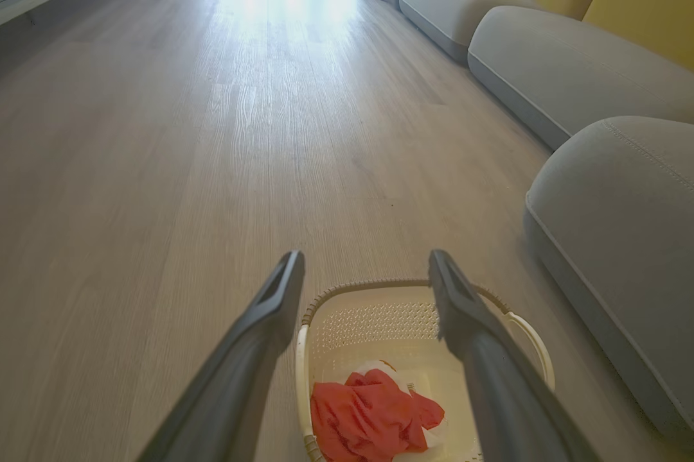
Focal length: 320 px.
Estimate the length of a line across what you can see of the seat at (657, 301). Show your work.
Actual size ≈ 52.1 cm
Edges: (657, 119), (657, 428)
Size in pixels = 428 - 119 = 309 px
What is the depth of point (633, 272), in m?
0.490
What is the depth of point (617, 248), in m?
0.515
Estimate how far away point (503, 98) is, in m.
1.388
